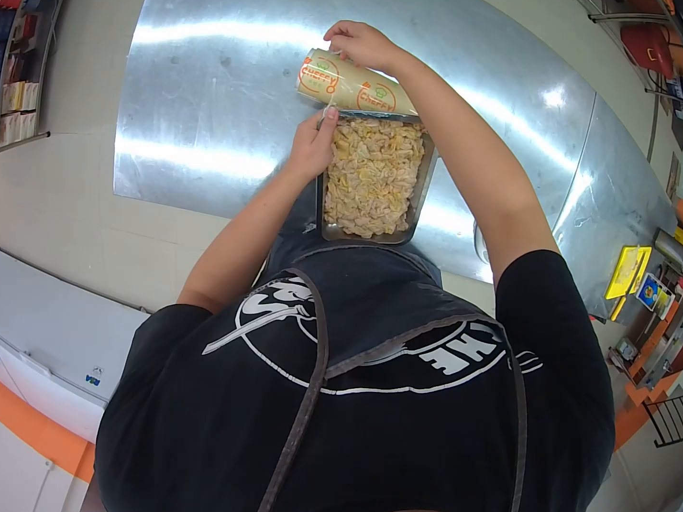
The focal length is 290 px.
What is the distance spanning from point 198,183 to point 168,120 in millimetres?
166

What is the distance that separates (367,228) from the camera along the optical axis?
0.636 metres

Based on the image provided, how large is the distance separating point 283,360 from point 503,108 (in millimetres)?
700

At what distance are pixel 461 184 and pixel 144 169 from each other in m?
0.647

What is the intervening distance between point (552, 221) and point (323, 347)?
0.803 m

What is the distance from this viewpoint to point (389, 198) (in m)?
0.581

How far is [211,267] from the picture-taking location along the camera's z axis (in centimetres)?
41.2

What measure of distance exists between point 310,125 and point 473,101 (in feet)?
1.290

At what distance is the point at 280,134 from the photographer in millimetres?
560

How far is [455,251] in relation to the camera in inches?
28.42

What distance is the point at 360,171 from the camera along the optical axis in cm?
53.2

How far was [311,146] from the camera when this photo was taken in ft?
1.425

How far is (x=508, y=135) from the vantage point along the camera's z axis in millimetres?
584

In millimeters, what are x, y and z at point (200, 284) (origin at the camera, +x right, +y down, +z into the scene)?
(-210, 43, 402)

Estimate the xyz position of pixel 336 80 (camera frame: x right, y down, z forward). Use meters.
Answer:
(-0.003, -0.301, 0.440)

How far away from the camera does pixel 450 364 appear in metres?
0.200

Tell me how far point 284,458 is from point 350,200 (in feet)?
1.632

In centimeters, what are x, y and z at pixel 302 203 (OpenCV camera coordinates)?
(-9.0, -12.3, 68.1)
